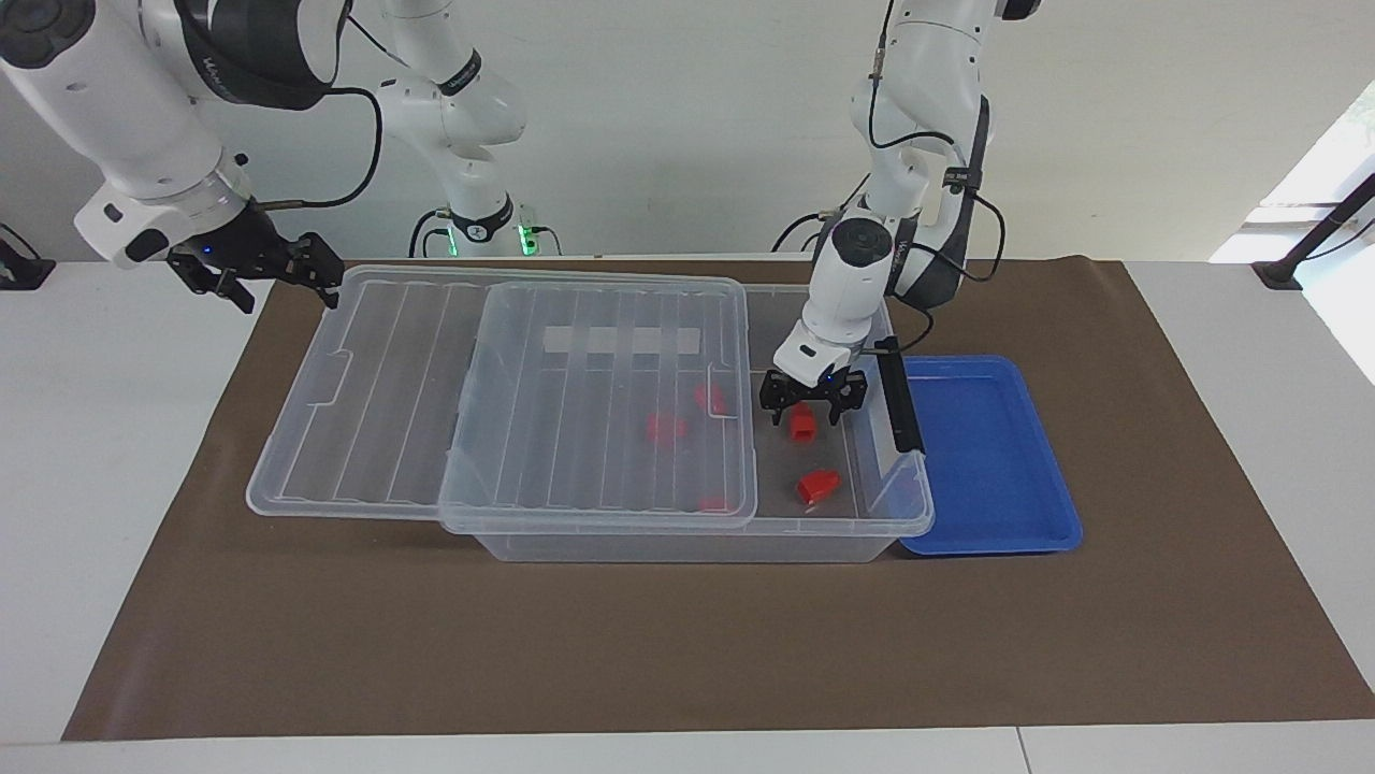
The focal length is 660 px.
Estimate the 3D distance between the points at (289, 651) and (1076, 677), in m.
0.989
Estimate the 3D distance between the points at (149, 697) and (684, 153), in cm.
154.5
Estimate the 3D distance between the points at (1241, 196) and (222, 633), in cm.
264.7
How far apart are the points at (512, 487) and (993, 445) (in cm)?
71.9
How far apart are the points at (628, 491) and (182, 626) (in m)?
0.611
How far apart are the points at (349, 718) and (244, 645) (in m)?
0.176
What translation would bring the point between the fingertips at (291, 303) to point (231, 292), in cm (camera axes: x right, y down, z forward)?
-4.1, -0.7, -3.8
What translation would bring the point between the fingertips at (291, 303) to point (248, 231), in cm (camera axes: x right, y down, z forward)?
4.1, -4.9, -13.4
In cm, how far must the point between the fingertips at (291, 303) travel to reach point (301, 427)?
15.8
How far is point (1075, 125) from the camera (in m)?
1.755
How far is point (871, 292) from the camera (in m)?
0.755
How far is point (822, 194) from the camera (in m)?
1.914
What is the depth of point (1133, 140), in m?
1.806
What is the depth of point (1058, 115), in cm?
173.3
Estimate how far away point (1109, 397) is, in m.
1.085
